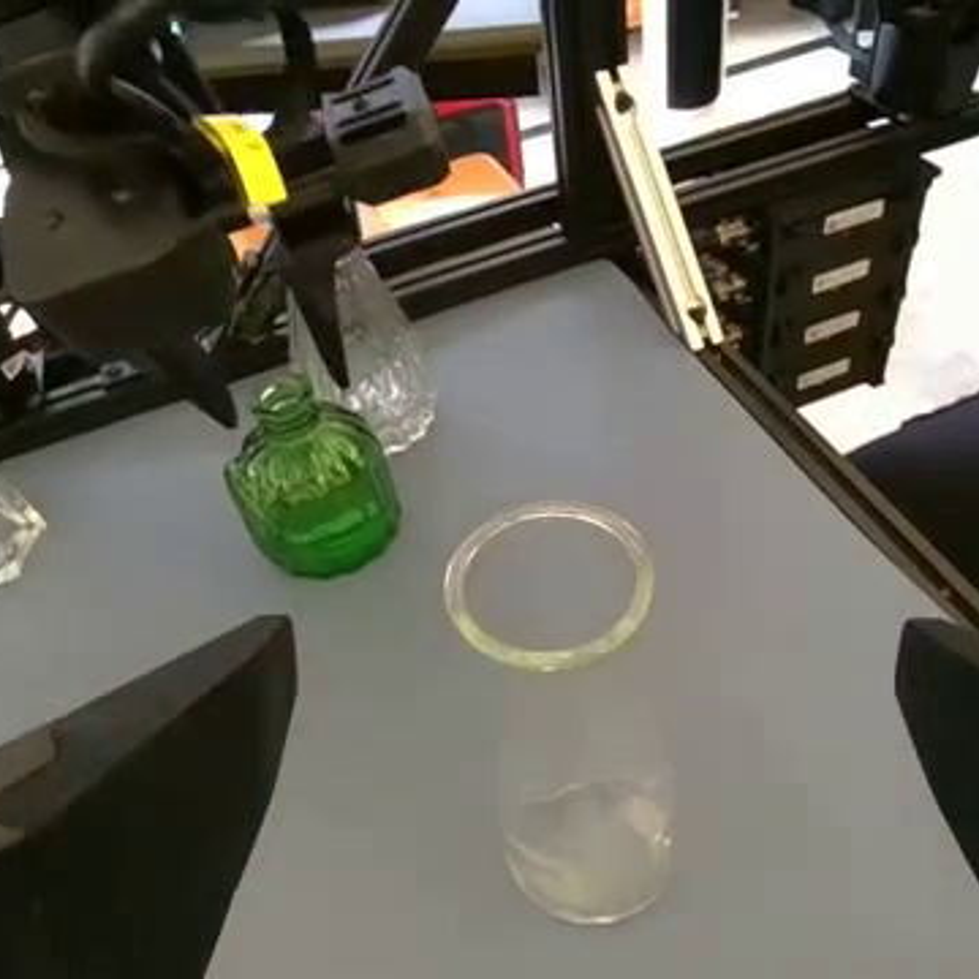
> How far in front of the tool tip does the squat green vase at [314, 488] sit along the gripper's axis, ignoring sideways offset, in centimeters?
about 24.5cm
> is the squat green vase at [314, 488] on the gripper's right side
no
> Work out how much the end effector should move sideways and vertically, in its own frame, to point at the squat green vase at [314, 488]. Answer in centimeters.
left by 9.2cm and down by 6.4cm
